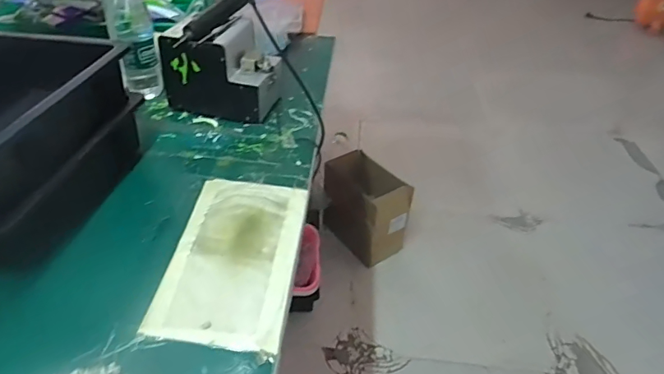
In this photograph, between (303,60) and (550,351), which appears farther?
(550,351)

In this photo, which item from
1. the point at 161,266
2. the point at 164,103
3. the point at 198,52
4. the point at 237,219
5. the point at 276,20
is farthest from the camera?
the point at 276,20

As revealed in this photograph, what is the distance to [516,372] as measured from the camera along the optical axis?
53.21 inches

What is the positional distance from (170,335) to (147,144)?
14.81 inches

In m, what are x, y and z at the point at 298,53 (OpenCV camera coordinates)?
(-0.081, -0.315, 1.092)

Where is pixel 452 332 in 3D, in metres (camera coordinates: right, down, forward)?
(0.364, 0.444, 1.499)

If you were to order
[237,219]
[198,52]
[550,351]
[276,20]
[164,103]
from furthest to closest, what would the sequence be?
[550,351] > [276,20] > [164,103] > [198,52] > [237,219]

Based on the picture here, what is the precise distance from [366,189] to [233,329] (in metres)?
1.136

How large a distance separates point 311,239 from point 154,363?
3.110ft

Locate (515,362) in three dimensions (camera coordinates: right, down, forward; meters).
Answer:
(0.531, 0.509, 1.449)

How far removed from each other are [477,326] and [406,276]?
0.250 metres

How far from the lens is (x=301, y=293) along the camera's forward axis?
4.365ft

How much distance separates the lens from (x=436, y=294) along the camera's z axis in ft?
4.918

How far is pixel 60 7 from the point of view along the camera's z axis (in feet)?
3.188

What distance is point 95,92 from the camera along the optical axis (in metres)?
0.627

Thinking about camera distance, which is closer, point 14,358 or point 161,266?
point 14,358

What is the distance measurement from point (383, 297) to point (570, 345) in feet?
1.786

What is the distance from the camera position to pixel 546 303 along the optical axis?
4.995 ft

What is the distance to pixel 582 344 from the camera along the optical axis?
145.8cm

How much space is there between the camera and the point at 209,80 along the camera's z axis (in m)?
0.797

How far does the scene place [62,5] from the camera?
97.5cm

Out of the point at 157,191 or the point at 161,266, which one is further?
the point at 157,191

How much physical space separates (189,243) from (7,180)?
21.8 cm
